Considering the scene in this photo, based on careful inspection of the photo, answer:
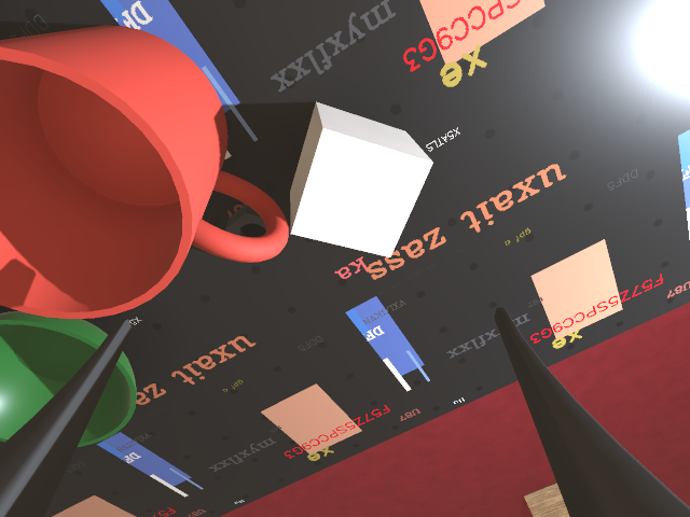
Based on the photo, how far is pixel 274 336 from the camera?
0.932ft

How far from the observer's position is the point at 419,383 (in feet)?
1.072

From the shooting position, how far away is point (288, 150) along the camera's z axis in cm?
21.8

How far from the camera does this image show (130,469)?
0.341 metres

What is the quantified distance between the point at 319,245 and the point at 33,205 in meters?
0.139

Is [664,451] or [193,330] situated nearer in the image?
[193,330]

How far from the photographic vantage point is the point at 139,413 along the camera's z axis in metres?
0.308

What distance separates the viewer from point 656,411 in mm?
1562

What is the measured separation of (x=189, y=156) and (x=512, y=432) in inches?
66.12

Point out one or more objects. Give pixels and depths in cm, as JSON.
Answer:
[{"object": "bowl", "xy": [51, 366], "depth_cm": 27.1}, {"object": "mug", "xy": [107, 176], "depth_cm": 21.0}, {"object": "cube", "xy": [356, 182], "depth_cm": 17.9}]

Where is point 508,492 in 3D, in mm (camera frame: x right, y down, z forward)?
(686, 985, 1752)

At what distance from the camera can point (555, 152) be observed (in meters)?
0.236

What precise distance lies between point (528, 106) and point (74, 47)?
20.3cm

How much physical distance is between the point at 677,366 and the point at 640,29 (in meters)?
1.652

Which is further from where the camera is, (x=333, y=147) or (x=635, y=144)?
(x=635, y=144)

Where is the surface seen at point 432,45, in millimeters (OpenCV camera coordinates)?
(42, -102, 200)

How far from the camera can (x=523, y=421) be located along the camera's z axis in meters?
1.498

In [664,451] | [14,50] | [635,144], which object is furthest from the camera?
[664,451]
